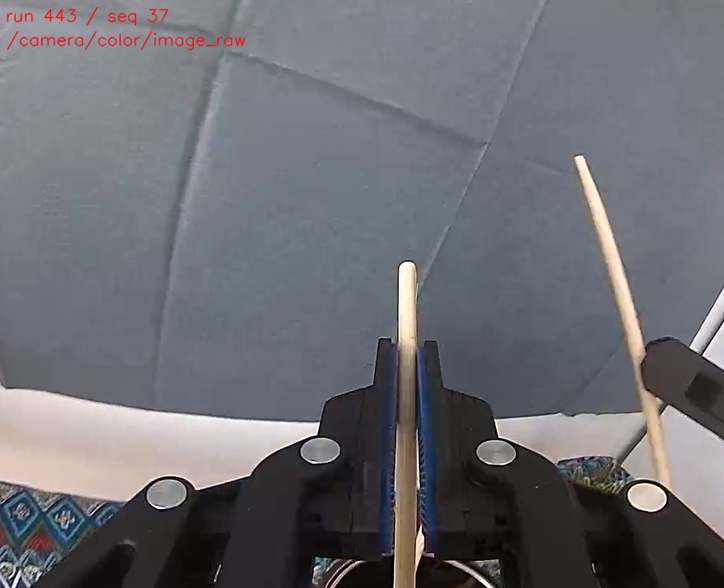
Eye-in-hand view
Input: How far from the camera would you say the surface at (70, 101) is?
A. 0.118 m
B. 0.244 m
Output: B
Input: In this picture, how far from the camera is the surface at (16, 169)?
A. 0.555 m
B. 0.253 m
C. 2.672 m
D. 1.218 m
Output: B
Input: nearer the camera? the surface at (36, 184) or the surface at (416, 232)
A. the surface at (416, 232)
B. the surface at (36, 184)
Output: B
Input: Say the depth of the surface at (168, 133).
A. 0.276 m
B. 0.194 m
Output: A
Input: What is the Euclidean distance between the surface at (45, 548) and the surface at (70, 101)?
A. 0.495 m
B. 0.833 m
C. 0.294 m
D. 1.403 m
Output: C
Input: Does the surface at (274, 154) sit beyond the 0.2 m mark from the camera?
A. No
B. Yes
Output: B
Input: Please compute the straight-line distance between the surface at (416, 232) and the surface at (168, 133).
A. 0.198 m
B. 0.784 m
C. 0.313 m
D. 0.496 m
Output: A
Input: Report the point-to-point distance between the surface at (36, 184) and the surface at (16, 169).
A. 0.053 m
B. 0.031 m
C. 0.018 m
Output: C
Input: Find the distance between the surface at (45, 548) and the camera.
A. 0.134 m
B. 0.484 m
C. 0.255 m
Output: C
